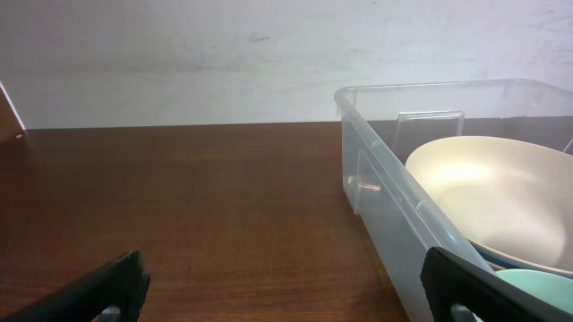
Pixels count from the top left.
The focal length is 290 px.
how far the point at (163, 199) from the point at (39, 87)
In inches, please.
17.0
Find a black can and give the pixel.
Not visible
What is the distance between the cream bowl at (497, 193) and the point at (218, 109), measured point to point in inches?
19.8
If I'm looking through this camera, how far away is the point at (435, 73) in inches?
22.9
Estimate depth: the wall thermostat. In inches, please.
No wall thermostat visible
